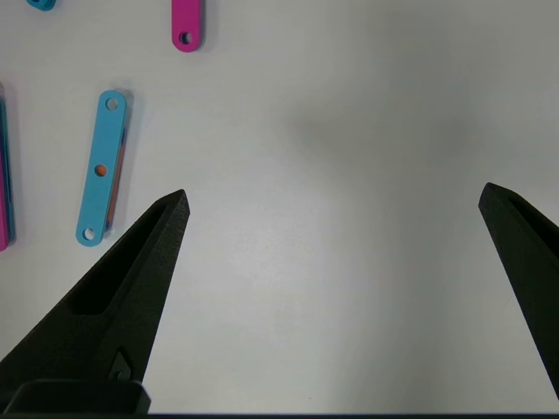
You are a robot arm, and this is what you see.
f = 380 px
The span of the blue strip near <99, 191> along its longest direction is 11.8 cm.
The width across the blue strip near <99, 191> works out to 2.1 cm.
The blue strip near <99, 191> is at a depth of 28.6 cm.
